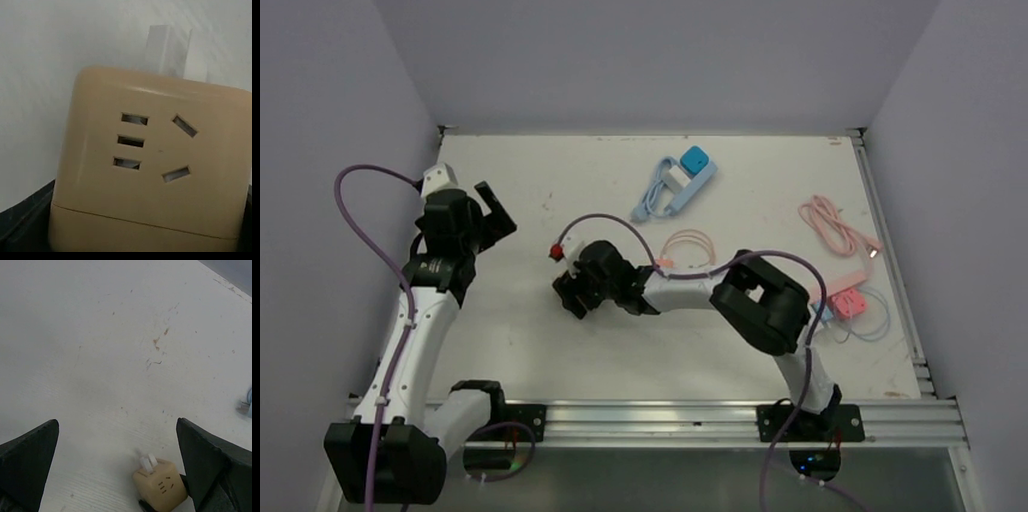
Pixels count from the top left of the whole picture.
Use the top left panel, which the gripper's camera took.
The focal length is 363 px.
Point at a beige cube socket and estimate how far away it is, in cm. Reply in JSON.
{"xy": [155, 172], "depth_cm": 10.3}
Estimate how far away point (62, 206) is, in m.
0.103
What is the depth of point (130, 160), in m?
0.103
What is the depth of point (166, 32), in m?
0.127
